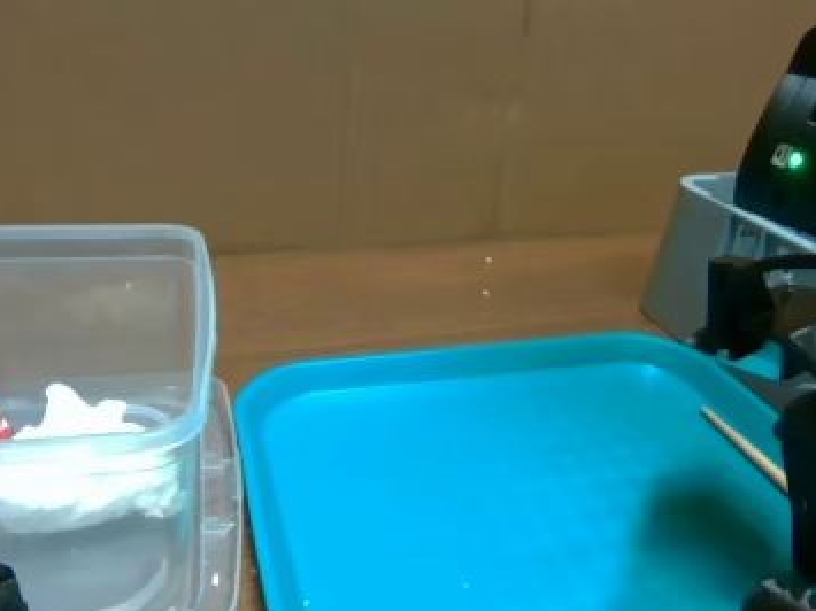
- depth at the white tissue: 23.6 centimetres.
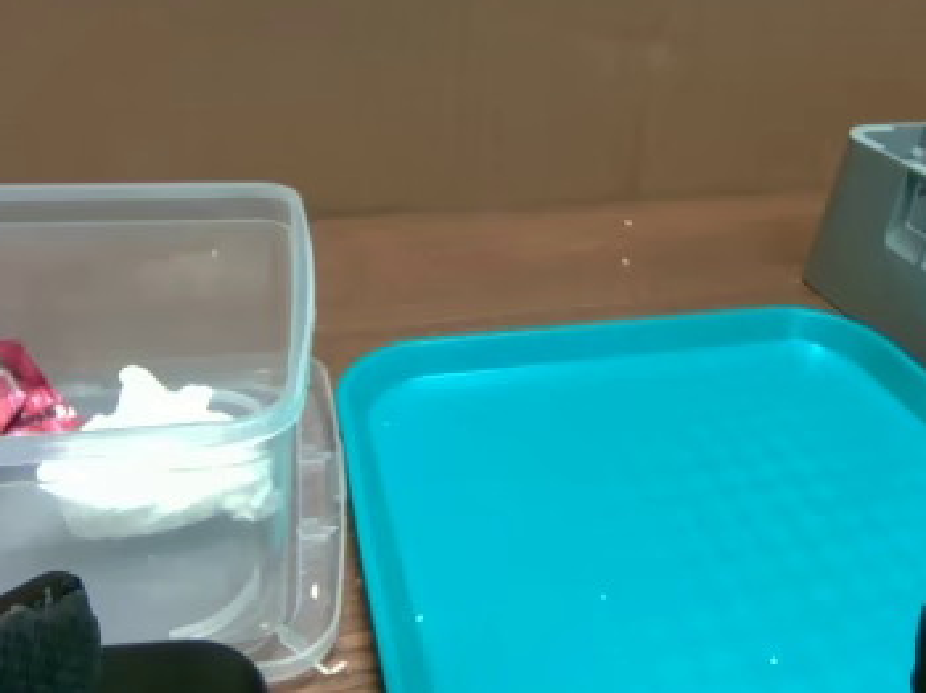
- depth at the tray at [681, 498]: 37.5 centimetres.
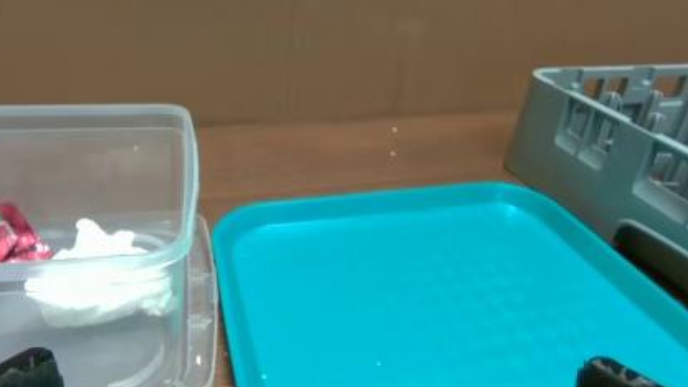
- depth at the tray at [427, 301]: 37.5 centimetres.
